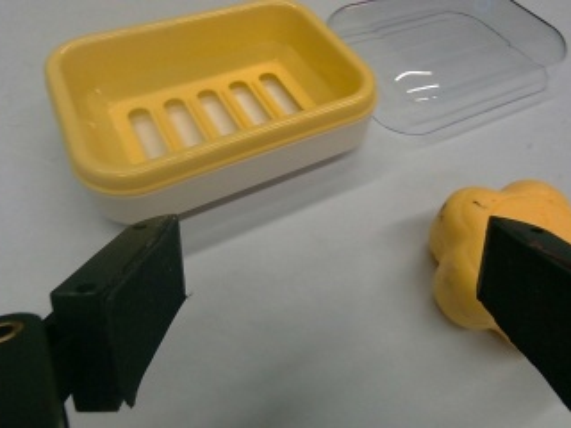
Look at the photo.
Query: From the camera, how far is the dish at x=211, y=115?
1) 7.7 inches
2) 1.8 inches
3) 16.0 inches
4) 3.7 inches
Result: 1
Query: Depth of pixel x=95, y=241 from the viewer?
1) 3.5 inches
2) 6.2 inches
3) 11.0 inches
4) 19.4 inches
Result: 2
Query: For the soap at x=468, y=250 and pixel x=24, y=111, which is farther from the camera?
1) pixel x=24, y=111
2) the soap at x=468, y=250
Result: 1
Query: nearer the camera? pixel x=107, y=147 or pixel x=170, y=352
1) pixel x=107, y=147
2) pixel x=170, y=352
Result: 2
